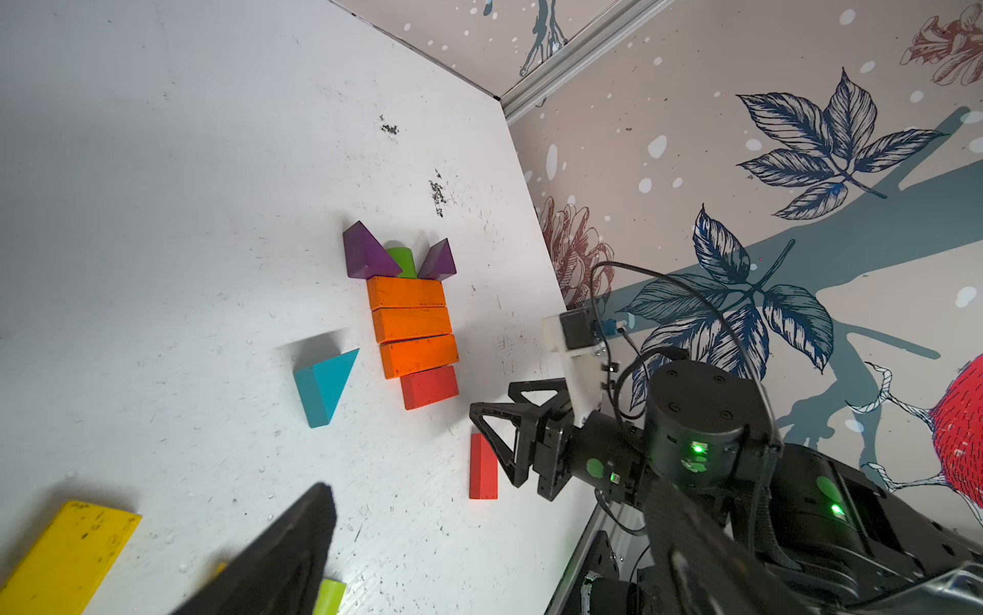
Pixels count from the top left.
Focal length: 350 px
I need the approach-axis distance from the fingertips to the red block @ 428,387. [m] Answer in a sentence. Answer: The forward offset of the red block @ 428,387 from the gripper's fingertips along the approach axis is 0.203 m.
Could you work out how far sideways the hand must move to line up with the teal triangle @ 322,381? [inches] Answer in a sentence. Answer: Centering the tool tip on the teal triangle @ 322,381 calls for a sideways translation of 4.6 in left.
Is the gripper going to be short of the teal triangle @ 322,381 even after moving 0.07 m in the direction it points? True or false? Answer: True.
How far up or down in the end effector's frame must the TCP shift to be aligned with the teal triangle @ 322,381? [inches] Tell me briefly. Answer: It's 2.7 in down in the gripper's frame.
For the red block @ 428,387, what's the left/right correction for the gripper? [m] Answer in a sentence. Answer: To line the gripper up with the red block @ 428,387, it needs to move 0.060 m left.
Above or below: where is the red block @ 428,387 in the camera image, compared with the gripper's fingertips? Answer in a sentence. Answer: The red block @ 428,387 appears above the gripper's fingertips in the camera image.
